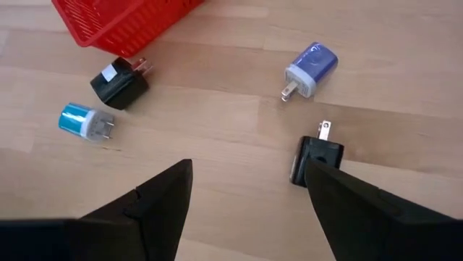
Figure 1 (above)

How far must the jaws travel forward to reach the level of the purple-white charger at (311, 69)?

Around 98 mm.

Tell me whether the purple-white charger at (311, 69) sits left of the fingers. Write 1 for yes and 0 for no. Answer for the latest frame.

0

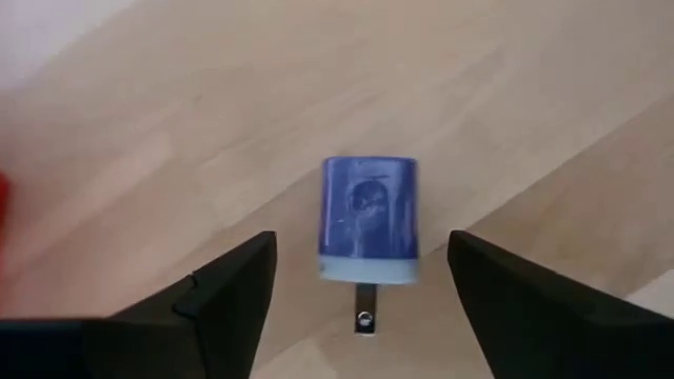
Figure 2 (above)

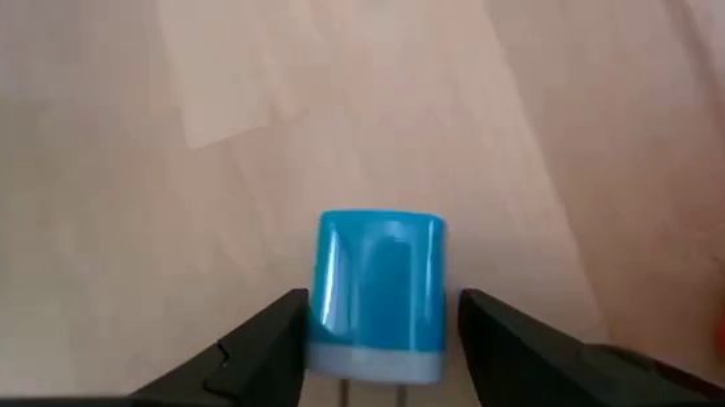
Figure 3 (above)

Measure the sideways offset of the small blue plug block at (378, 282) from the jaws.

4 mm left.

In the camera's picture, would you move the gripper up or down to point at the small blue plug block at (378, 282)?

Up.

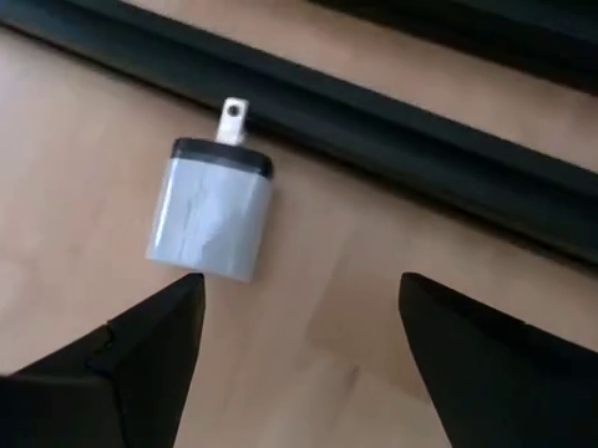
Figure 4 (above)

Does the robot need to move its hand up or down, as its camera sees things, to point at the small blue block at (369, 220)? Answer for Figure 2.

Up.

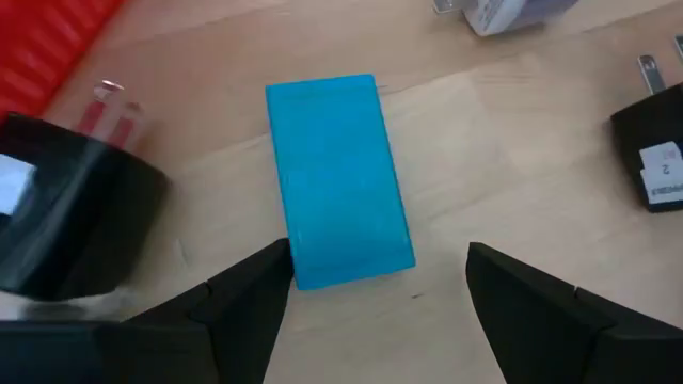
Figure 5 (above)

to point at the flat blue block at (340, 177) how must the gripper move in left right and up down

11 mm left / 26 mm up.

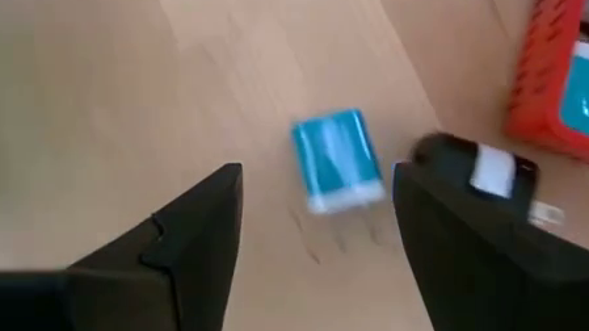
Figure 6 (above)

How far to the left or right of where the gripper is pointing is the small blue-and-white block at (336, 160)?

8 mm right.

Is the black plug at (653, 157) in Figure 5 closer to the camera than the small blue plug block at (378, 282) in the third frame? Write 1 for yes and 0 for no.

0

